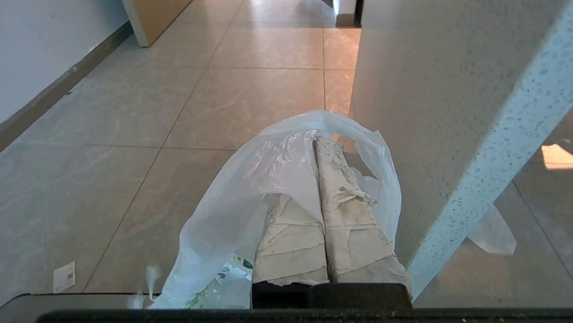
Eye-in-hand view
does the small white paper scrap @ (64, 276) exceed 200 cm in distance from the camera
No
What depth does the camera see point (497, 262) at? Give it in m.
Point (497, 262) sits about 0.751 m away.
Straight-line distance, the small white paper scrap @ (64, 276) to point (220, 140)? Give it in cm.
Just about 61.0 cm.
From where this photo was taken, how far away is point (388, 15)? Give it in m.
The camera is 0.471 m from point (388, 15).
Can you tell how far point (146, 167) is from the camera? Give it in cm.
I'd estimate 100.7 cm.
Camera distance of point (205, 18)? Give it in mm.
1987 mm, roughly.
